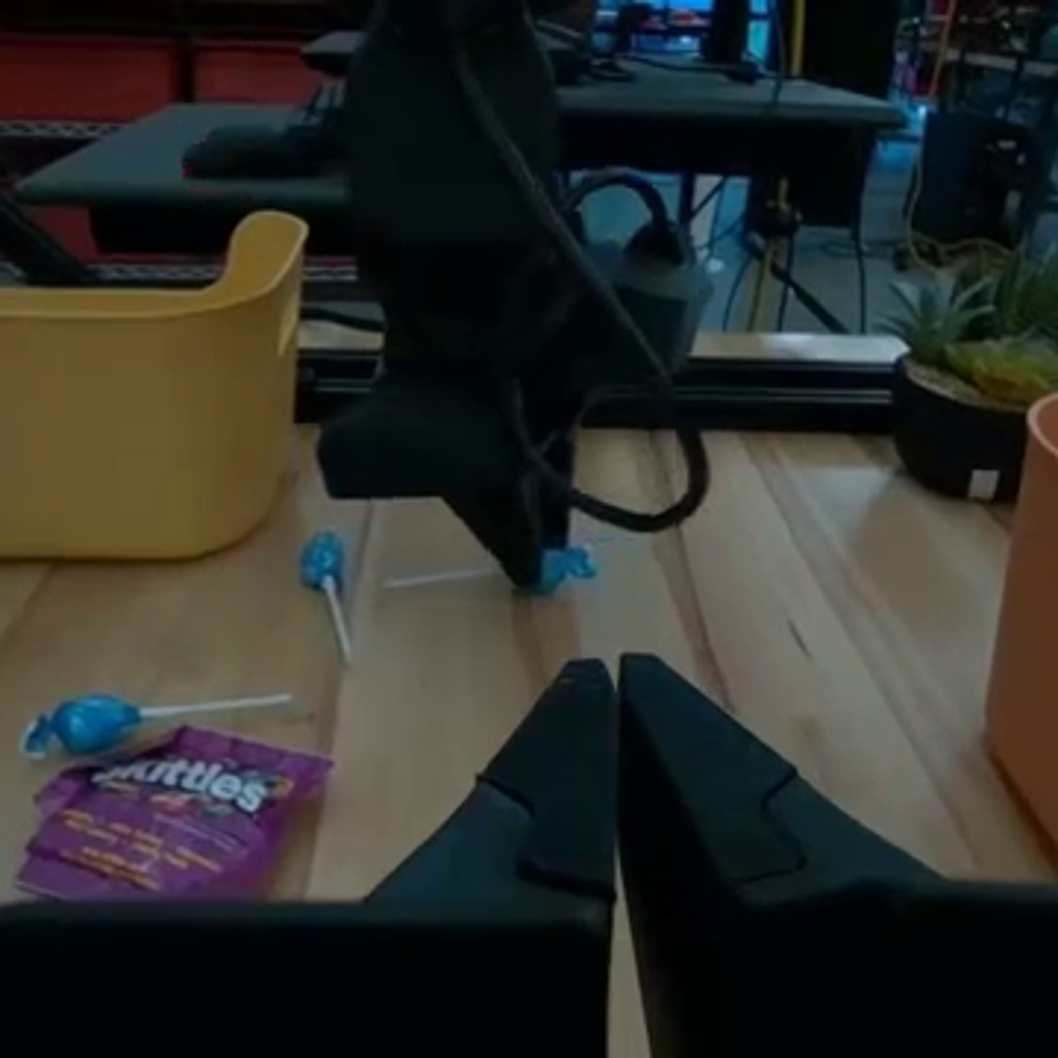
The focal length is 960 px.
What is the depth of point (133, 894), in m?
0.275
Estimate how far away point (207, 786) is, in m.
0.295
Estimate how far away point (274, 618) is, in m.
0.394
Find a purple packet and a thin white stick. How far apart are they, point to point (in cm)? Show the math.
Purple packet: at (166, 818), depth ≈ 28.4 cm
Thin white stick: at (274, 700), depth ≈ 35.0 cm
Gap in the image plane ≈ 2.9 cm
Depth gap = 35.0 - 28.4 = 6.6 cm
Total distance = sqrt(gap in the image plane^2 + depth gap^2) = sqrt(2.9^2 + 6.6^2) = 7.2 cm
